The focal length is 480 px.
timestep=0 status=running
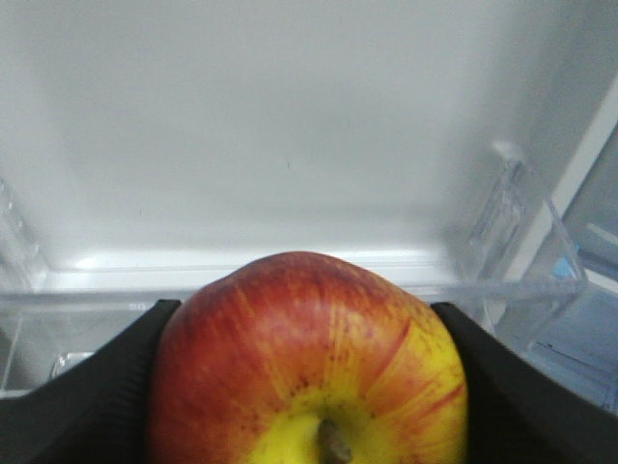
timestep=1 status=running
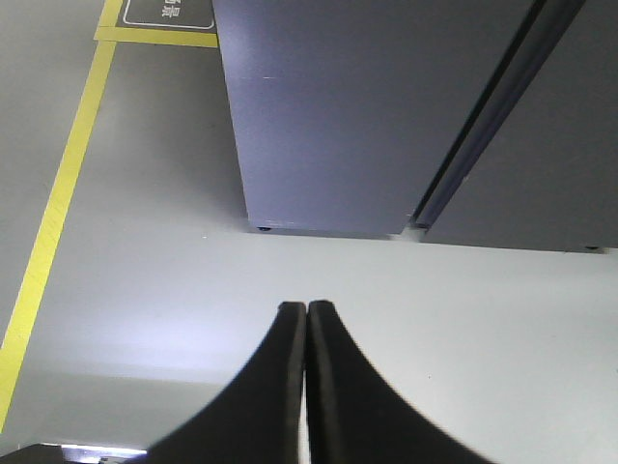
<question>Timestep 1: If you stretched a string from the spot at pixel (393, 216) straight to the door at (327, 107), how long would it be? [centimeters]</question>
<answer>37.7 cm or so.</answer>
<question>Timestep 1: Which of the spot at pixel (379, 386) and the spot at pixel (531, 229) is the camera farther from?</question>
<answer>That's the spot at pixel (531, 229).</answer>
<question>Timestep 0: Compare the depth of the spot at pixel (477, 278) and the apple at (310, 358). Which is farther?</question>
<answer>The farther one is the spot at pixel (477, 278).</answer>
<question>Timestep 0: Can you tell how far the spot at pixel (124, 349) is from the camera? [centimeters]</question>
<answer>Around 8.9 cm.</answer>
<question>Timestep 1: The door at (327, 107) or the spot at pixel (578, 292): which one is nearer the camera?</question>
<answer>It's the door at (327, 107).</answer>
